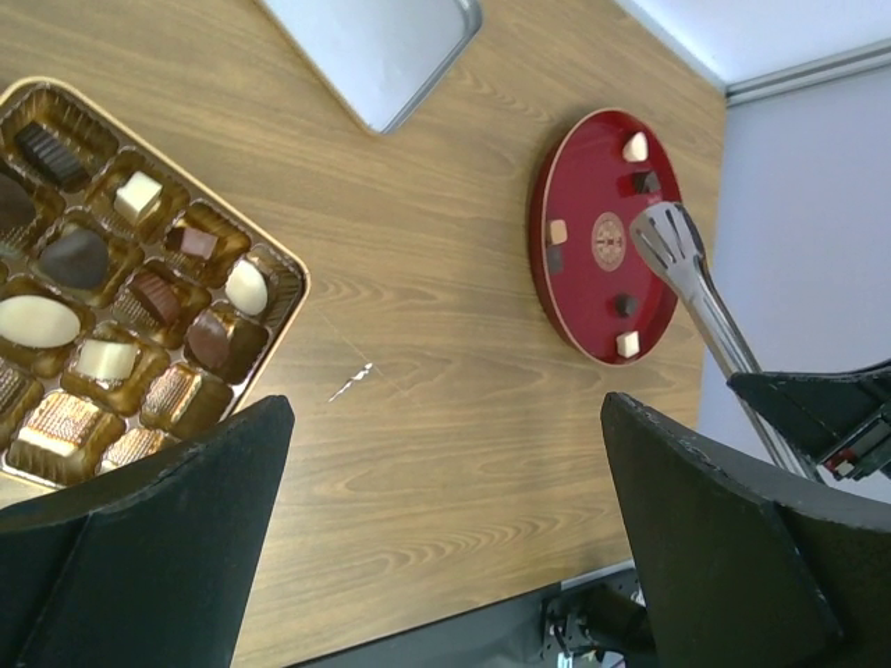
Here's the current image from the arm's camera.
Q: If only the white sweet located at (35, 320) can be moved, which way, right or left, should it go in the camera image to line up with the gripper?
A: Right
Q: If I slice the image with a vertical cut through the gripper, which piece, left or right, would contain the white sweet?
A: Left
